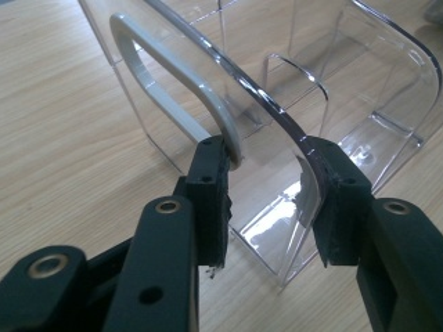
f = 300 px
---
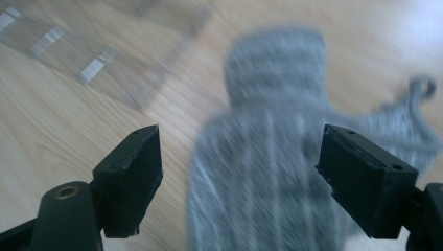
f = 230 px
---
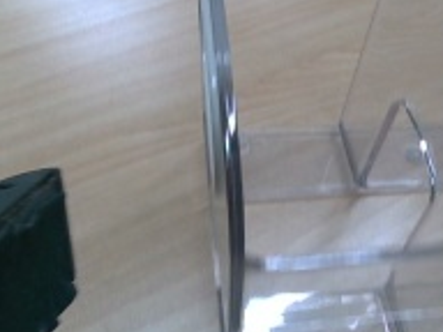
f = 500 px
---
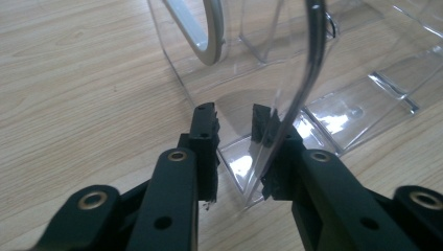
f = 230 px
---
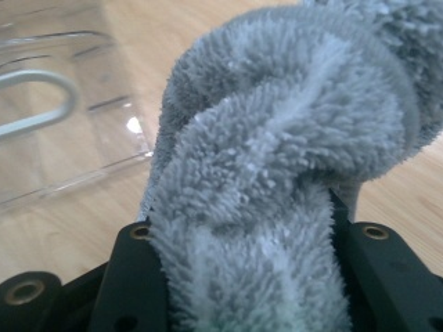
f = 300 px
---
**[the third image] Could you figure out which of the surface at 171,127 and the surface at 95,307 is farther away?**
The surface at 171,127

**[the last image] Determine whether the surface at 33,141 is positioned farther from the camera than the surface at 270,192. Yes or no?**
Yes

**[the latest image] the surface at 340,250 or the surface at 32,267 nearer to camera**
The surface at 340,250

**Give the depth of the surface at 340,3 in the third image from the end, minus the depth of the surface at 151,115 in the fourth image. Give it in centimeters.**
18.9 cm

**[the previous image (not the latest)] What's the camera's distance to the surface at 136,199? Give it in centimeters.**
7.0 cm

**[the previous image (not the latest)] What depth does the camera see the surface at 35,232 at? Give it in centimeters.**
14.3 cm

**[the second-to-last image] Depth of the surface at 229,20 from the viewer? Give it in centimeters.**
24.1 cm

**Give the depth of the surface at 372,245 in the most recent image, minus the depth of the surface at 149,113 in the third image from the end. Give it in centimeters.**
-23.2 cm

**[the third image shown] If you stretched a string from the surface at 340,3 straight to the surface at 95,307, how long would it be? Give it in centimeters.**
27.7 cm

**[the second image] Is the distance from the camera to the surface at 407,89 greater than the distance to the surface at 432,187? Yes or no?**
Yes

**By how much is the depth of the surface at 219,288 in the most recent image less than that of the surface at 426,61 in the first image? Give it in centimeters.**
21.1 cm

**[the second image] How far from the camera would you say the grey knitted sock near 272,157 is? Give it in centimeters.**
17.8 cm

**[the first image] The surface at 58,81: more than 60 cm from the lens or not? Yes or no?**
No

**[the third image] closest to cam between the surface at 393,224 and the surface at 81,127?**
The surface at 393,224

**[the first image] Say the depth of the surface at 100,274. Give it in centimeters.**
7.2 cm

